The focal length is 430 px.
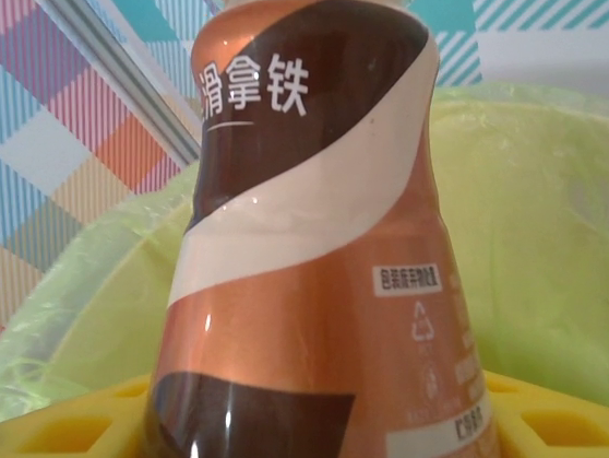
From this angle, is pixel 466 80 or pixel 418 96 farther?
pixel 466 80

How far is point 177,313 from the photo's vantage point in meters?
0.065

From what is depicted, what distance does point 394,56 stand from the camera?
0.067 m

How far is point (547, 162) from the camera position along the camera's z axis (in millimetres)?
166

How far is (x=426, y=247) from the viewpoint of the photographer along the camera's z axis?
0.064 m

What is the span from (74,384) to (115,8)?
0.507 m

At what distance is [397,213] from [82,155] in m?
0.661

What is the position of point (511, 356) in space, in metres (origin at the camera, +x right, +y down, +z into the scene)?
(0.140, 0.086, 0.287)

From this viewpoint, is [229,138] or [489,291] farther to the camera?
[489,291]

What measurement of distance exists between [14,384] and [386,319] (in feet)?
0.561

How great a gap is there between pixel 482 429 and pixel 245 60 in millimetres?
65

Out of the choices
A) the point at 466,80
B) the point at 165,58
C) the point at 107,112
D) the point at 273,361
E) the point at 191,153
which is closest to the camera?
the point at 273,361

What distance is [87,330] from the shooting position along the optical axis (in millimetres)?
173

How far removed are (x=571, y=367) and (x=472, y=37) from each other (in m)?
0.219

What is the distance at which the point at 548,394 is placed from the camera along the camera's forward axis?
0.074 m

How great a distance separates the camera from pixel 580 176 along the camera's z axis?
0.163m

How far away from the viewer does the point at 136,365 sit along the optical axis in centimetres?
17.0

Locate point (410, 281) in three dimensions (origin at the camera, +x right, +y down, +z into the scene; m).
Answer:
(0.015, 0.007, 0.061)

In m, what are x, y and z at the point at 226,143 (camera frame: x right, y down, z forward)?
(-0.012, -0.013, 0.067)

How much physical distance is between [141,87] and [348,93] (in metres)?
0.652

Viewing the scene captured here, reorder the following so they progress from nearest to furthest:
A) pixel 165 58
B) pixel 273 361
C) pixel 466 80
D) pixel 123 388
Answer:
1. pixel 273 361
2. pixel 123 388
3. pixel 466 80
4. pixel 165 58

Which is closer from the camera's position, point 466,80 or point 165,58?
point 466,80

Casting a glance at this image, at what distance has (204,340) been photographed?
0.196 feet
